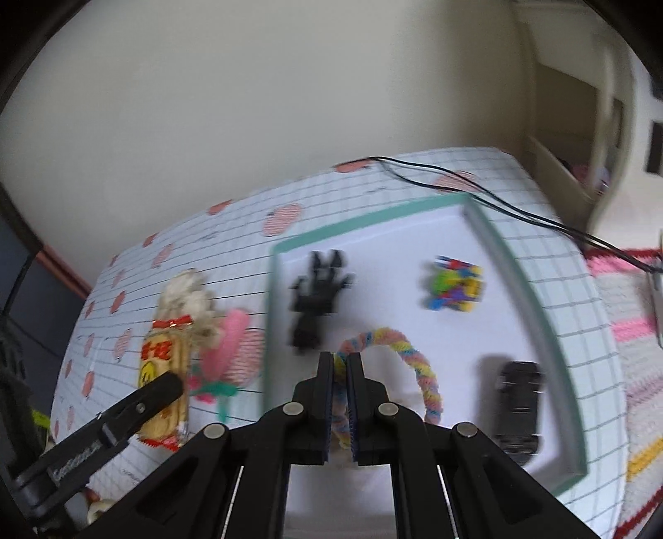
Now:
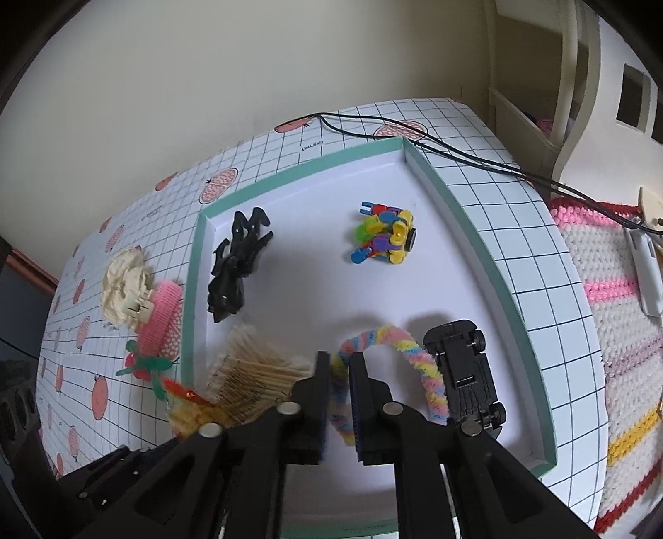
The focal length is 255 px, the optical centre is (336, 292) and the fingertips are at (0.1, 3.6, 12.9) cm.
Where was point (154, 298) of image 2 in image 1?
[224, 325]
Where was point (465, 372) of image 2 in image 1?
[521, 403]
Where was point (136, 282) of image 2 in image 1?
[198, 306]
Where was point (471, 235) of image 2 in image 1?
[523, 285]
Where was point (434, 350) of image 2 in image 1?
[498, 386]
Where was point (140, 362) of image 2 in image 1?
[205, 387]
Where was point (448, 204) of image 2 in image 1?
[504, 257]
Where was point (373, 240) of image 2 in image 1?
[450, 291]
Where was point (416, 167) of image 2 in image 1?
[476, 221]
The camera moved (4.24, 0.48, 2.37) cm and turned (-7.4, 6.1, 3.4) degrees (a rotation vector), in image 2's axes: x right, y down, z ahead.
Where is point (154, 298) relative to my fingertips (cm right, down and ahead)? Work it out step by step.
Same point in image 1: (224, 325)
Lens distortion: too large to triangulate
Estimated depth ≈ 21.1 cm
Right of the camera ≈ -18.5 cm
Down from the camera ≈ 0.6 cm
From the fingertips = (right, down, depth) − fingertips = (-18.5, 0.6, 21.1) − (0.1, 3.6, 12.9) = (-18.6, -3.0, 8.2) cm
Between the fingers? no
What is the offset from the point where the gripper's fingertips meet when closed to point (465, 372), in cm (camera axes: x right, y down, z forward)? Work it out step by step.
Same point in image 1: (521, 403)
Lens distortion: too large to triangulate
Estimated depth ≈ 11.7 cm
Right of the camera ≈ 6.7 cm
Down from the camera ≈ 4.2 cm
From the fingertips = (right, down, depth) − fingertips = (6.7, 4.2, 11.7) − (0.1, 3.6, 12.9) = (6.6, 0.6, -1.2) cm
Between the fingers? no
